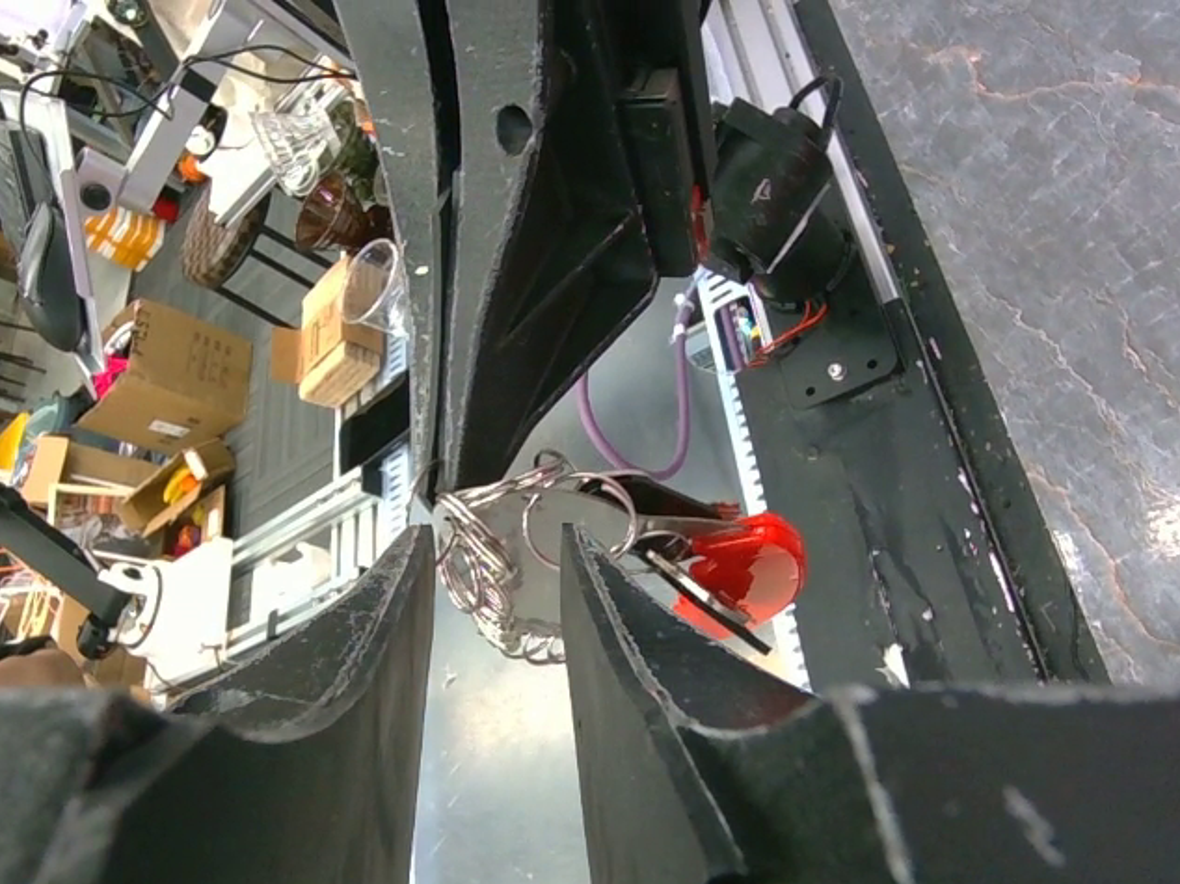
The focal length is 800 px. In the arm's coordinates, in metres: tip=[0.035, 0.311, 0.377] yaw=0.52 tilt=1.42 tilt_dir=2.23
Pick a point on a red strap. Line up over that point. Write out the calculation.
Red strap: at (737, 564)
Where the gripper would land: (1013, 733)
Offset right in the image ≈ 0.019 m (measured parallel to the ground, though from here the point appears left of the landing spot)
Offset up in the image ≈ 0.005 m
Image right, in the arm's axes = (cos(yaw), sin(yaw)) = (cos(0.52), sin(0.52)) = (0.868, 0.497)
Image up, in the arm's axes = (-sin(yaw), cos(yaw)) = (-0.497, 0.868)
Move = offset right × image right + offset up × image up = 0.019 × (0.868, 0.497) + 0.005 × (-0.497, 0.868) = (0.014, 0.014) m
New position = tip + move = (0.035, 0.311) + (0.014, 0.014) = (0.049, 0.325) m
Distance to move = √(0.014² + 0.014²) = 0.01980 m
Already lined up (within 0.02 m)? 0.01980 < 0.02, so yes
